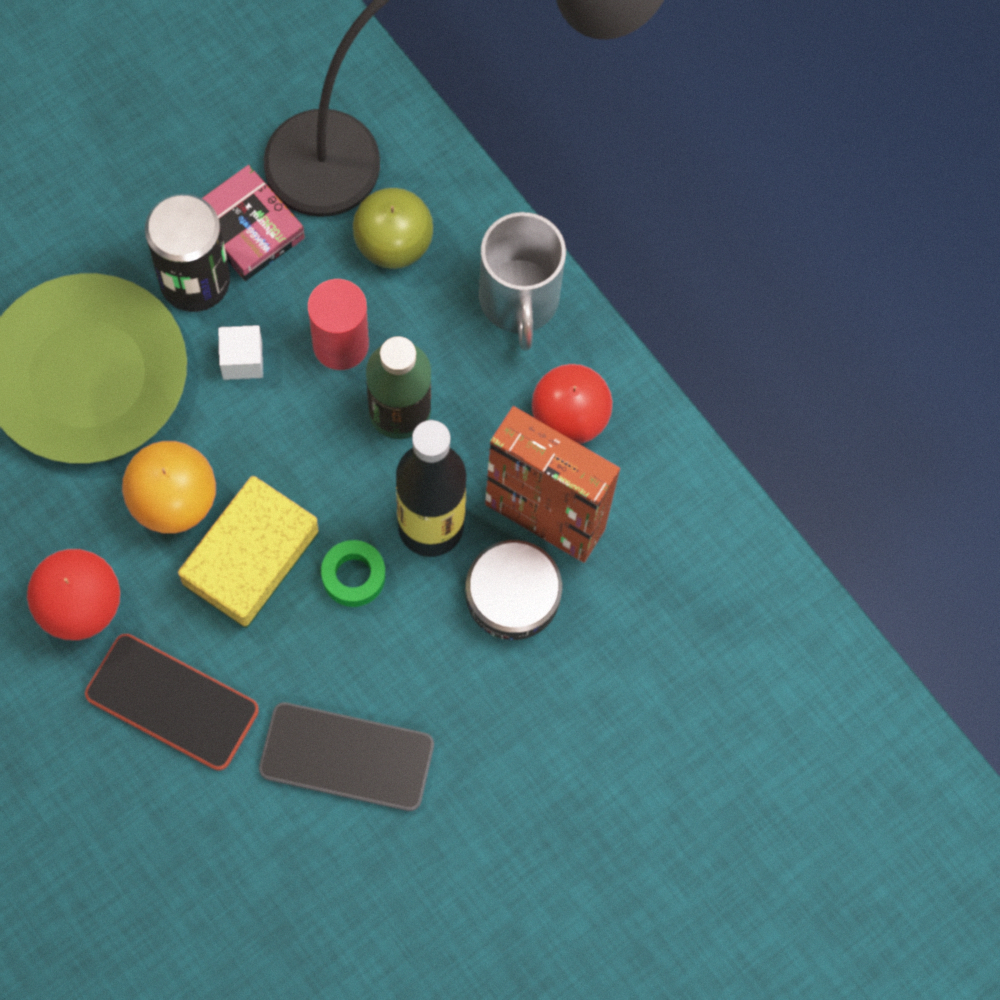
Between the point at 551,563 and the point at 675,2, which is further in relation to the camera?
the point at 675,2

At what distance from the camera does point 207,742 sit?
196.5 centimetres

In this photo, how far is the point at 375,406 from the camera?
2.013m

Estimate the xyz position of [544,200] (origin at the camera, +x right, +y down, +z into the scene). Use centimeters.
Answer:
(5.6, -37.4, 281.8)

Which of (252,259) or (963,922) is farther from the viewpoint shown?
(252,259)

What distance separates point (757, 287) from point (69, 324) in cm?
100.7

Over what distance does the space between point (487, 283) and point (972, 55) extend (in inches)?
44.34

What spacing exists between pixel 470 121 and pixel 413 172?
71.6cm

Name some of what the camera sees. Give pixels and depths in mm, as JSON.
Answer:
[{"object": "box", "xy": [253, 223], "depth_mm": 2103}]

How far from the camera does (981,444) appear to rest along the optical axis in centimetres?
273.3

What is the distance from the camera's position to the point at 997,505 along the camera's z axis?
2708 mm

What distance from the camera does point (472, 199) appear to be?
2148mm

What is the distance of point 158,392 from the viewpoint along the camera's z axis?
2063mm

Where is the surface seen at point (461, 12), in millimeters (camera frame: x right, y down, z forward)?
(-49, -627, 2899)

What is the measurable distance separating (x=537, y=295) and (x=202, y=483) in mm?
344

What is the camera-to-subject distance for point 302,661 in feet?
6.560

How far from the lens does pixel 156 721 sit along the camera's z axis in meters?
1.970

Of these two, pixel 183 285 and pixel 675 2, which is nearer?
pixel 183 285
